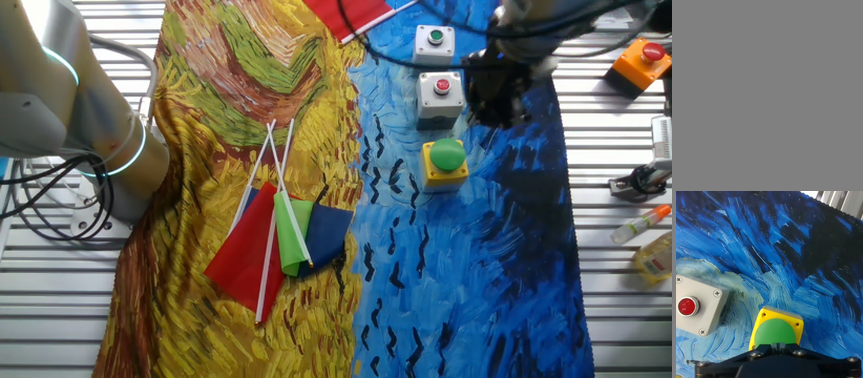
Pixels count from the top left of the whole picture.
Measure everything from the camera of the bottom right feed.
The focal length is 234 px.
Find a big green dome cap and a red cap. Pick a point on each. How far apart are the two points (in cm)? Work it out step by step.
Big green dome cap: pixel (772, 331), depth ≈ 33.7 cm
Red cap: pixel (687, 306), depth ≈ 32.9 cm
Difference across the image ≈ 12.4 cm
Depth difference = 33.7 − 32.9 = 0.8 cm
Total distance = √(difference across the image² + depth difference²) = √(12.4² + 0.8²) = 12.4 cm
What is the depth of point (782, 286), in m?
0.421
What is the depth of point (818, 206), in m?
0.422
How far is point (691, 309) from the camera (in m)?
0.329
